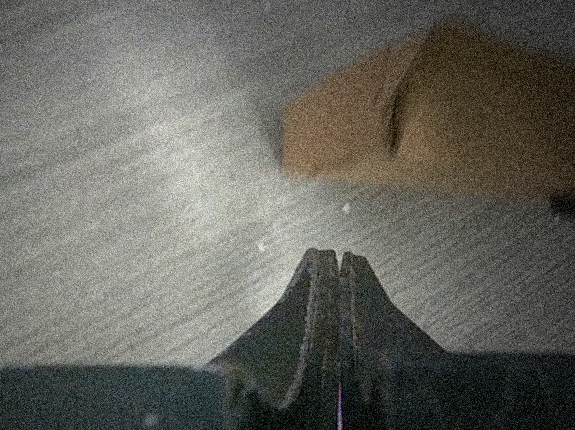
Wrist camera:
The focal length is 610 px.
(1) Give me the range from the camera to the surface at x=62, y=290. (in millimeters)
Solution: 199 mm
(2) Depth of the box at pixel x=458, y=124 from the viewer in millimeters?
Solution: 136 mm
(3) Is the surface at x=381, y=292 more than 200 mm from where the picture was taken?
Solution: nope
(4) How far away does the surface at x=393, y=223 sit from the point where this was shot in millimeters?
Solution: 228 mm
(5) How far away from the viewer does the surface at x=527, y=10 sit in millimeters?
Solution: 244 mm
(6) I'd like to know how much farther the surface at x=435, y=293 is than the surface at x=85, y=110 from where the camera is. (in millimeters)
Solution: 31 mm
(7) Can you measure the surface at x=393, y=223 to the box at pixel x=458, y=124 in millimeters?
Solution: 95 mm
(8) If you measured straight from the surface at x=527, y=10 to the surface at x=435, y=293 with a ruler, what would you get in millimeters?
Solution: 126 mm
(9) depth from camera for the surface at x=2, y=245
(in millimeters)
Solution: 195 mm
